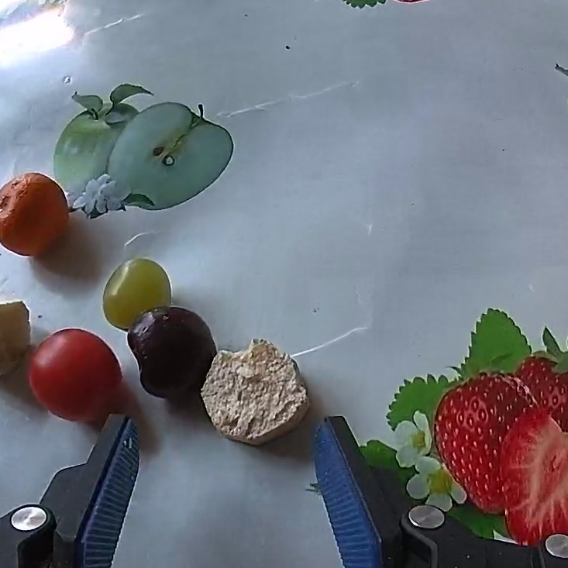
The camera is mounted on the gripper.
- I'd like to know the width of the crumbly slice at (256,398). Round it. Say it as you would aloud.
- three centimetres
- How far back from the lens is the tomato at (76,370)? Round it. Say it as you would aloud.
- fourteen centimetres
